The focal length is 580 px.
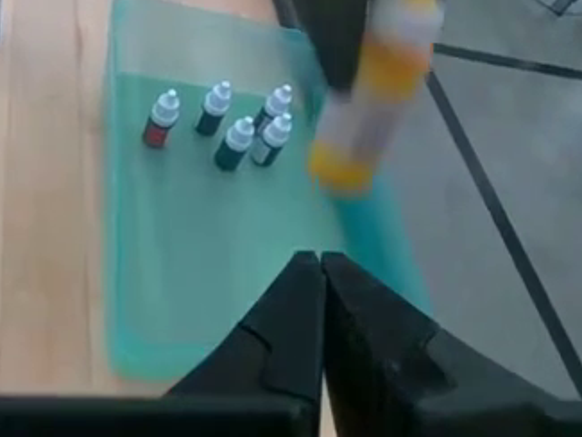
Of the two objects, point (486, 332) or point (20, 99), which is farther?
point (486, 332)

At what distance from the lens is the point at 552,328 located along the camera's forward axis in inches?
71.52

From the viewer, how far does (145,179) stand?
1.294 ft

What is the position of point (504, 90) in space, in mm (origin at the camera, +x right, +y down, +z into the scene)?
(909, -552, 2519)

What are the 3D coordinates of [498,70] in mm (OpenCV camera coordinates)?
(917, -658, 2602)

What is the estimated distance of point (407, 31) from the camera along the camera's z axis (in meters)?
0.227

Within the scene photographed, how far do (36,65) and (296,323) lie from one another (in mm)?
397

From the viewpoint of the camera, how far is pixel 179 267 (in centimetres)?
36.9

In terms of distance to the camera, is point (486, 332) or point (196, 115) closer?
point (196, 115)

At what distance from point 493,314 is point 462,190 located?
460 millimetres

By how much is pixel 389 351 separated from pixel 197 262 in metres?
0.316

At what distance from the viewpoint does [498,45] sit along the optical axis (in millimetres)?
2741

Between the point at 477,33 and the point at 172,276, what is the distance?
2.702 meters

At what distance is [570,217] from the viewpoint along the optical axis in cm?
219.2

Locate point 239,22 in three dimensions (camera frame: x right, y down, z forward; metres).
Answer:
(-0.040, -0.148, 0.429)

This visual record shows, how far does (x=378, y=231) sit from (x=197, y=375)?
35.5 cm

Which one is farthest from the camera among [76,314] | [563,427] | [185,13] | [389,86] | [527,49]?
[527,49]

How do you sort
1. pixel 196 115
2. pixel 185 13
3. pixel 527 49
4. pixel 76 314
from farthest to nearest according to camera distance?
pixel 527 49 → pixel 196 115 → pixel 185 13 → pixel 76 314

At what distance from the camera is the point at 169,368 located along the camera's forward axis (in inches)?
13.07

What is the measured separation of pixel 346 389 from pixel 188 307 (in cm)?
28.1

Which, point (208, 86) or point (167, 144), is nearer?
point (167, 144)

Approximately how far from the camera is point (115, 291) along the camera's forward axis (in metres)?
0.343

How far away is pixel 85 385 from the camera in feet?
1.006
